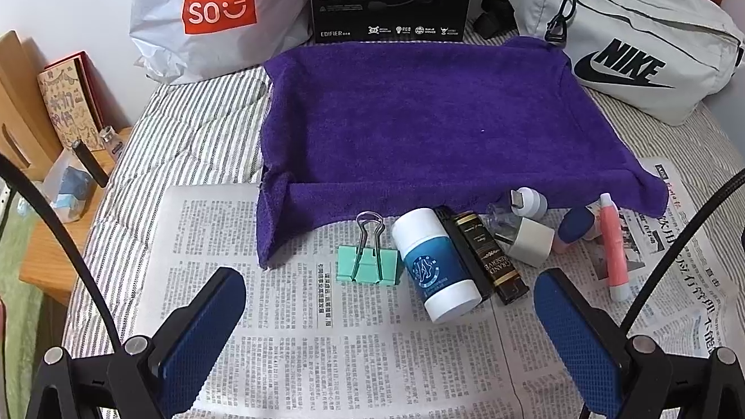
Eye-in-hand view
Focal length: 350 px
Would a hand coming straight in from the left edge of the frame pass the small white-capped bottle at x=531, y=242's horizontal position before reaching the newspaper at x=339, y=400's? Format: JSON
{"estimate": "no"}

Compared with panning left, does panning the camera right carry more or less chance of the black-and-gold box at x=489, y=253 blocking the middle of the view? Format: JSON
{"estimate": "more"}

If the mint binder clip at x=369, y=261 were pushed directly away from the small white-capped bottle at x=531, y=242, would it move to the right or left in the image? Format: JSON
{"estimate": "left"}

